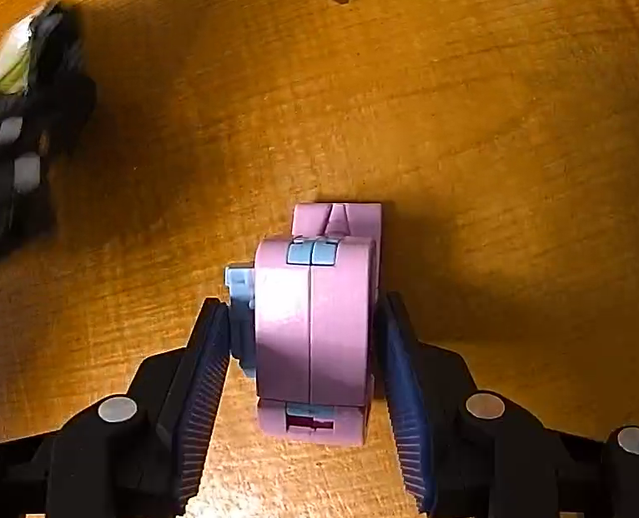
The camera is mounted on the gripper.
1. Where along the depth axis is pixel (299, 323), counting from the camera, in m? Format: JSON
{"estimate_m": 0.104}
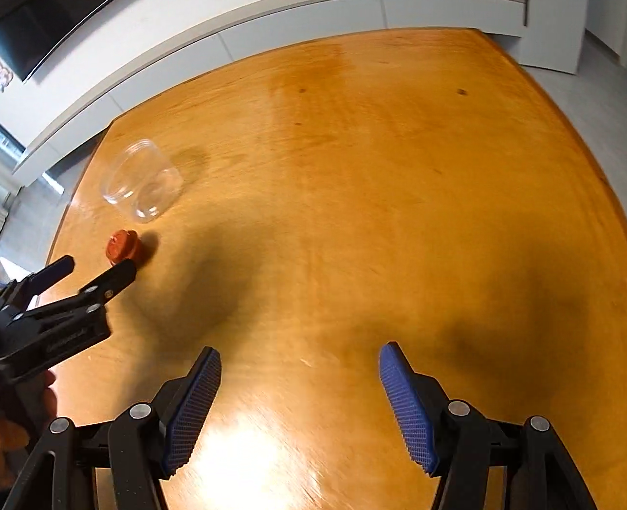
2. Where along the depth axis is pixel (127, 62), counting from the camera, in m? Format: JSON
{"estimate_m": 1.067}
